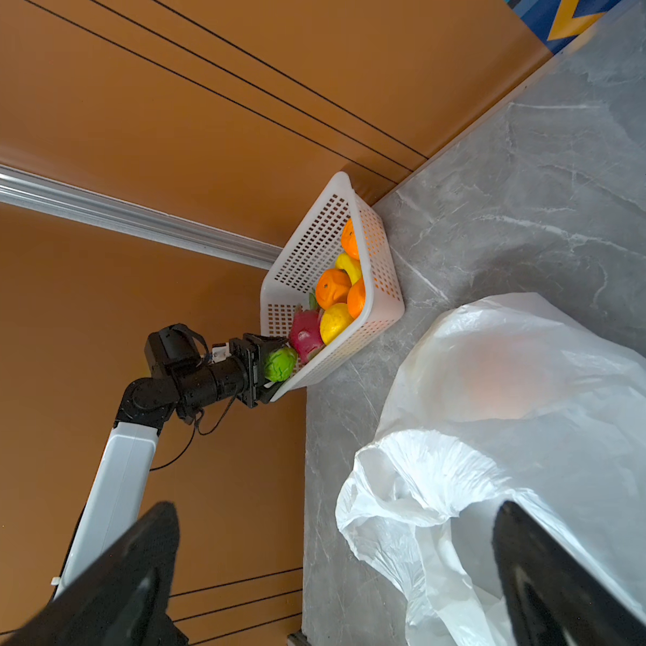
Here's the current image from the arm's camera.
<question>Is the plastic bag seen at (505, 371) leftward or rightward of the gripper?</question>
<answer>right</answer>
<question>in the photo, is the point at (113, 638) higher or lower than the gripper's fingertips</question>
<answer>Lower</answer>
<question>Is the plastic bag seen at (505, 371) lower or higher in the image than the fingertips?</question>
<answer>Higher</answer>
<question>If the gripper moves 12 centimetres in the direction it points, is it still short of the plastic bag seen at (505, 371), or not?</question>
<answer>Yes</answer>
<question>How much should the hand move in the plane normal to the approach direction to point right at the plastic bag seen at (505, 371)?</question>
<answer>Right by 15.4 centimetres / down by 9.8 centimetres</answer>
